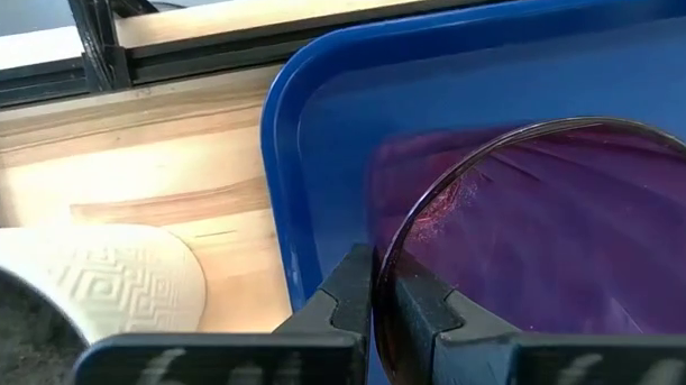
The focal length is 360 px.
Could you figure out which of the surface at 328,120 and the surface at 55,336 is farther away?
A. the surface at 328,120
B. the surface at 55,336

A.

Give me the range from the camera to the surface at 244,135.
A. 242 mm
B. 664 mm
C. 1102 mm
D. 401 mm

A.

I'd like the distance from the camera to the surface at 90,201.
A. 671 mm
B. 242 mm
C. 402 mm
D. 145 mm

B.

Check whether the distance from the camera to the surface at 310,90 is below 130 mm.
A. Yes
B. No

B.

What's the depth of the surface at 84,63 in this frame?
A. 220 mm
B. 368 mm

A.

